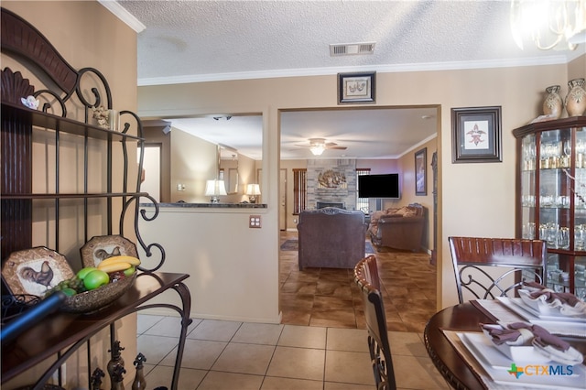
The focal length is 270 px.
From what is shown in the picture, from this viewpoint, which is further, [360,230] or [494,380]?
[360,230]

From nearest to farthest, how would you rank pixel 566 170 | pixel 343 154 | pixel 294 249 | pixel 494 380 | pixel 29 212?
pixel 494 380
pixel 29 212
pixel 566 170
pixel 294 249
pixel 343 154

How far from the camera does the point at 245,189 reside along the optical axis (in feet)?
27.2

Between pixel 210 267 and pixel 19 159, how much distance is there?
6.03 feet

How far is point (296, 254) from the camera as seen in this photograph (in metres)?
5.64

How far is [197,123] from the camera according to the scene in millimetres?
4344

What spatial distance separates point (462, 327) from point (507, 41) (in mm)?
2145

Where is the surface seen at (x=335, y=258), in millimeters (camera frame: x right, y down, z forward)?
(705, 1054, 4492)

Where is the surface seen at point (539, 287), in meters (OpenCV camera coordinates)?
(1.11, 0.41, 1.22)

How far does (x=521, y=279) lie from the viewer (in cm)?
233

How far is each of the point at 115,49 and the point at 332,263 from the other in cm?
391

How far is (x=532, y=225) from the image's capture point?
219 centimetres

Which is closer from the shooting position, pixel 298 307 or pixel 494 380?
pixel 494 380

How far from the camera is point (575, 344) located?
89cm

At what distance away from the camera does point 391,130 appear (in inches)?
193

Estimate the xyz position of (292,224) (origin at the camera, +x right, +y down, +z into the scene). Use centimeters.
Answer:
(-2, 101, 921)

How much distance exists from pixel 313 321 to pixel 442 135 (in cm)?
211

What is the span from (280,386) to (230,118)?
342 centimetres

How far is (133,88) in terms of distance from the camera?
1776 millimetres

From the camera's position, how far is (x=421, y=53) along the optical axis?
2.19 meters

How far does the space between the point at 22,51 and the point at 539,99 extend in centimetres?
339

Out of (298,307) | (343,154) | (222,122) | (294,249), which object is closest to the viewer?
(298,307)

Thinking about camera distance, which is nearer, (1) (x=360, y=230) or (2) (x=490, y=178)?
(2) (x=490, y=178)
